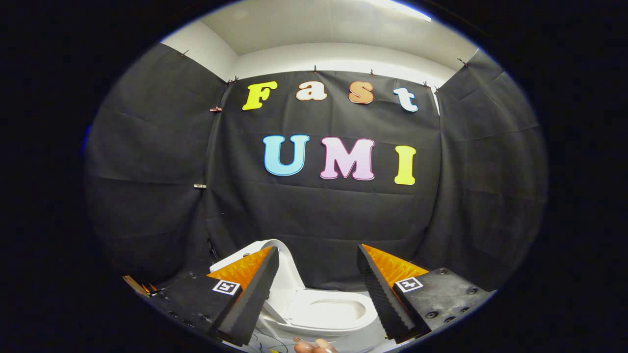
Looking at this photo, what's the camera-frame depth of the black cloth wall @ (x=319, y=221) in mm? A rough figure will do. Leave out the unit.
1007
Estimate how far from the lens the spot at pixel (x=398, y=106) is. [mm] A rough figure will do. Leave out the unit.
1098
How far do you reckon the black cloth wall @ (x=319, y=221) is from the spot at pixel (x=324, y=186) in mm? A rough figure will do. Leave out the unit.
259
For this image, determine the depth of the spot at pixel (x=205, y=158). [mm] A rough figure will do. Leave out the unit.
1043
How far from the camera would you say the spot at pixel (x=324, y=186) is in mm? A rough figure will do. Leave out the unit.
1024
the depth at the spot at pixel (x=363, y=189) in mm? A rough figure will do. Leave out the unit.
1008
